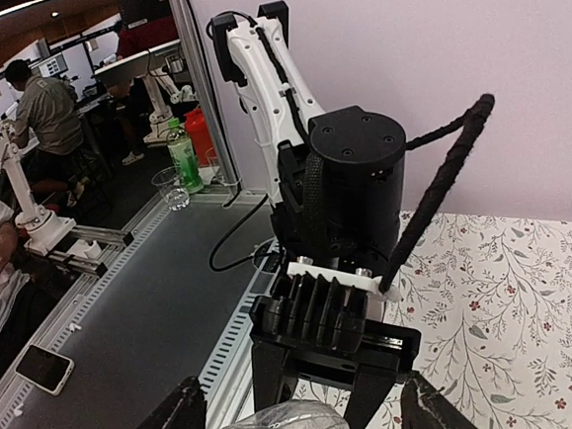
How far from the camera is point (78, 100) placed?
2950 mm

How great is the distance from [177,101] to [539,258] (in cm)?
123.3

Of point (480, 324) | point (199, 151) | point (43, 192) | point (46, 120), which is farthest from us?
point (43, 192)

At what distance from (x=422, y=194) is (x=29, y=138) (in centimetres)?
266.4

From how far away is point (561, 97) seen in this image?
1.480 feet

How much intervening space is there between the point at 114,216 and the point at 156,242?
2047 millimetres

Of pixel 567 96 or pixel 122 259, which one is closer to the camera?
pixel 567 96

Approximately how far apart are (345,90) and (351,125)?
0.47m

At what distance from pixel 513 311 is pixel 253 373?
0.45m

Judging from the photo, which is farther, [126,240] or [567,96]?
[126,240]

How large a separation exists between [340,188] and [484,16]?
509 mm

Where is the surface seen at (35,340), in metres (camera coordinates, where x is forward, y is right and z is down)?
(0.567, -0.558, 0.274)

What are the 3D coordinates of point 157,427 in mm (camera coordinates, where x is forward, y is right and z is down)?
(64, -30, 49)

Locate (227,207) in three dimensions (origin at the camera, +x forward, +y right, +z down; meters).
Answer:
(0.821, -0.143, -0.018)

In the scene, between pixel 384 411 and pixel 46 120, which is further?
pixel 46 120

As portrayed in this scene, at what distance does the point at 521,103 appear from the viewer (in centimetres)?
49.7

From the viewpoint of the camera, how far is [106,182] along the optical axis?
3.04m

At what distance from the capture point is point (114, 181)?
307.7 cm

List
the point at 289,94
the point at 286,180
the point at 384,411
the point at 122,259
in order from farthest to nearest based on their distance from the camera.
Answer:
1. the point at 122,259
2. the point at 384,411
3. the point at 289,94
4. the point at 286,180

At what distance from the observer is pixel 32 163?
7.027ft

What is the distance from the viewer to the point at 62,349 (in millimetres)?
538

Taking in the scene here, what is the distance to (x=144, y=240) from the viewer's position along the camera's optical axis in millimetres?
780

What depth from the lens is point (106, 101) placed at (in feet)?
10.39
